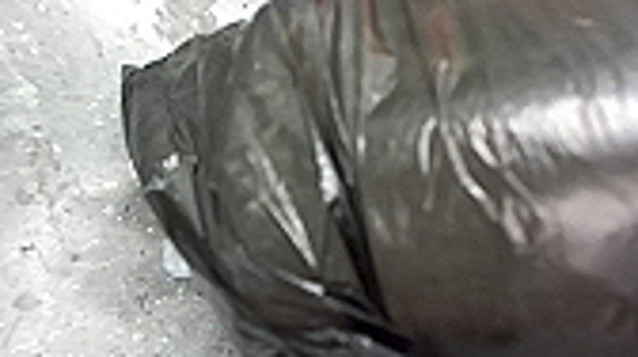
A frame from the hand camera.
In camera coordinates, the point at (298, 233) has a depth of thirteen centimetres.
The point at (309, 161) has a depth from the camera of thirteen centimetres.
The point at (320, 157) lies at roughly thirteen centimetres from the camera.
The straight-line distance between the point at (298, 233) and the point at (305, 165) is three centimetres.
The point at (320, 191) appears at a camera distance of thirteen centimetres.
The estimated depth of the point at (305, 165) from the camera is thirteen centimetres.
